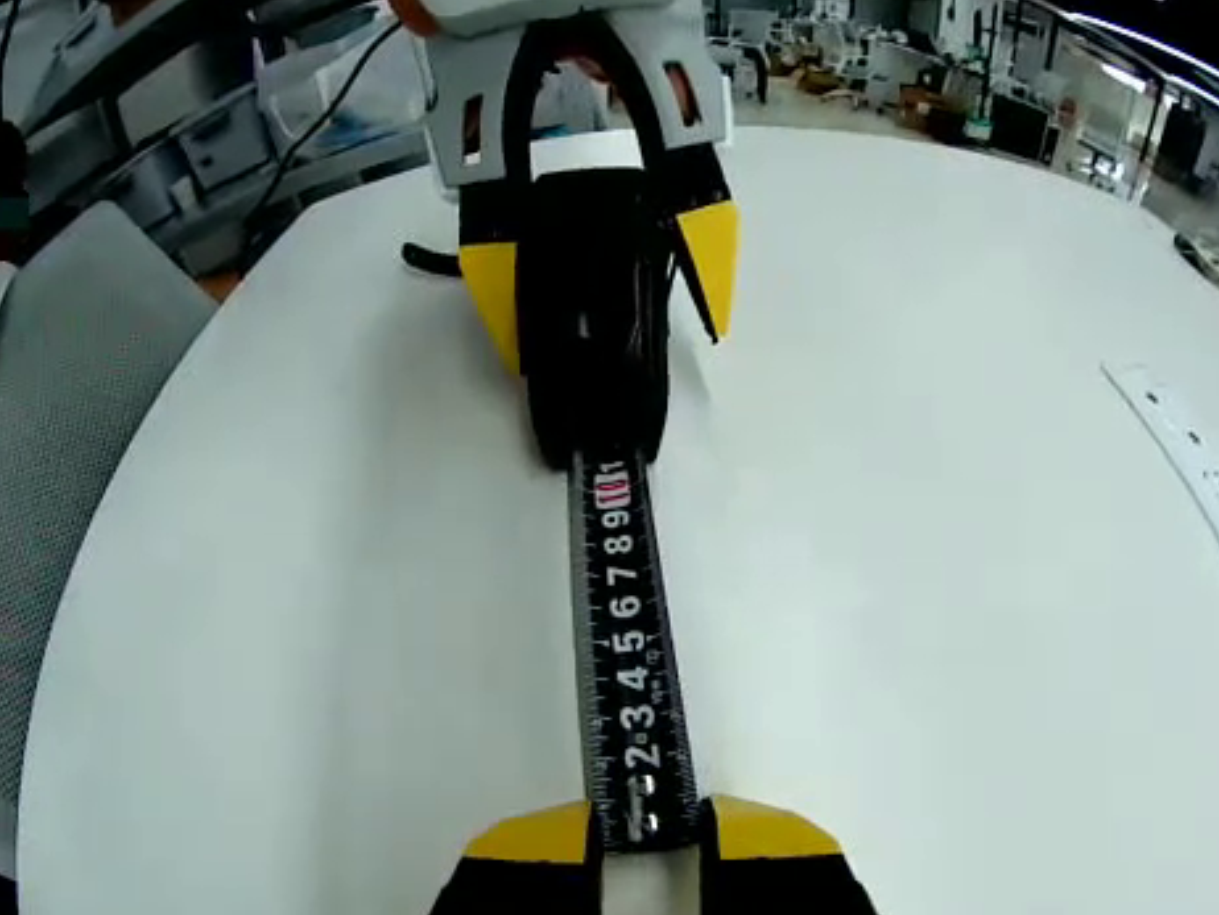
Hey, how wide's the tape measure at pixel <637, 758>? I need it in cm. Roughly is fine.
2
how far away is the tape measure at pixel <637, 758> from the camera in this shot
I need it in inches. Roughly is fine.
5
